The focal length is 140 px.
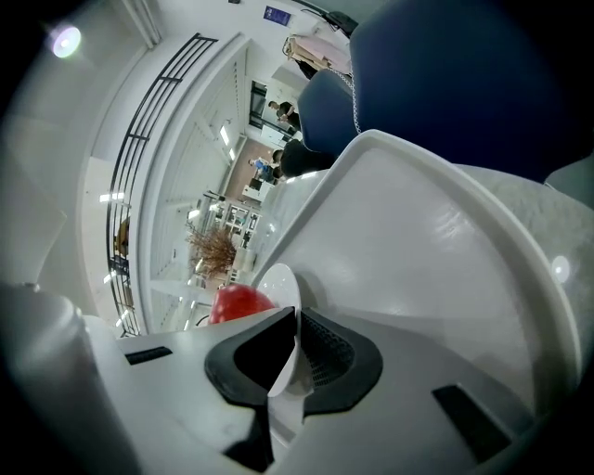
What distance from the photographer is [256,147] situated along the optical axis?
17.292 feet

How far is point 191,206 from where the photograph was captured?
11.615ft

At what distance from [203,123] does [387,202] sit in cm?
400.1

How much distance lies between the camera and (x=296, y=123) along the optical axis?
2687 mm

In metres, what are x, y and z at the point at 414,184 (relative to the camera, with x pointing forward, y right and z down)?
(0.077, 0.080, -0.039)

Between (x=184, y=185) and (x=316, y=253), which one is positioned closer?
(x=316, y=253)

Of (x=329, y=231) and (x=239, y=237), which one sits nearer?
(x=329, y=231)

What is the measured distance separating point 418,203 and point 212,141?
4951 mm

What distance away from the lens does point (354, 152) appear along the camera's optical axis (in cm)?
12.6

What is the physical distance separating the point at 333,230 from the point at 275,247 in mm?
131

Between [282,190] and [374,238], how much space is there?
17.21 inches

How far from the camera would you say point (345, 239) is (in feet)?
0.41

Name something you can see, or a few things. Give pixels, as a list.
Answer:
- plate [281, 300]
- apple [236, 303]

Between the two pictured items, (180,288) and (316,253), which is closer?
(316,253)

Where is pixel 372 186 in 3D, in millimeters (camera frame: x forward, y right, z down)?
(109, 65, -47)

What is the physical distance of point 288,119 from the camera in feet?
8.42

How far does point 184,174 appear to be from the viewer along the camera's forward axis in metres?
2.67

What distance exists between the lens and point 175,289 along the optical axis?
2.22 metres
